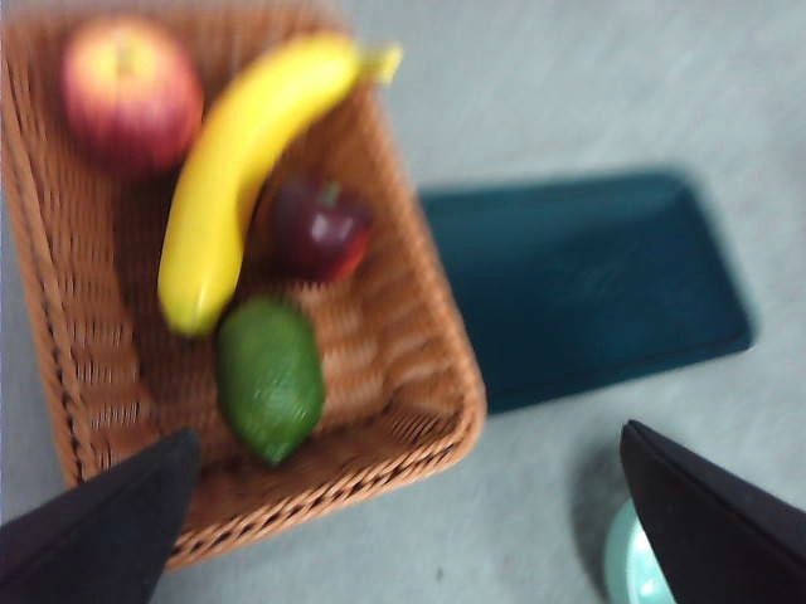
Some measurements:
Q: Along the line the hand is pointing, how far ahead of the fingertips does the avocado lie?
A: About 145 mm.
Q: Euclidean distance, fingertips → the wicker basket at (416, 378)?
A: About 208 mm.
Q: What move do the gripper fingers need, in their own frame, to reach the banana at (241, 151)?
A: Left: 96 mm, up: 38 mm, forward: 224 mm.
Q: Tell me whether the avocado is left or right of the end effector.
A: Left.
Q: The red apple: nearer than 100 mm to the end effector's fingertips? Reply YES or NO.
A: NO.
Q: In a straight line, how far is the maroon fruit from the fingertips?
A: About 198 mm.
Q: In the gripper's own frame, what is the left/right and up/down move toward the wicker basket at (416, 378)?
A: Right: 1 mm, down: 86 mm.
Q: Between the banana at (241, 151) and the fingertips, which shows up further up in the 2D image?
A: The banana at (241, 151).
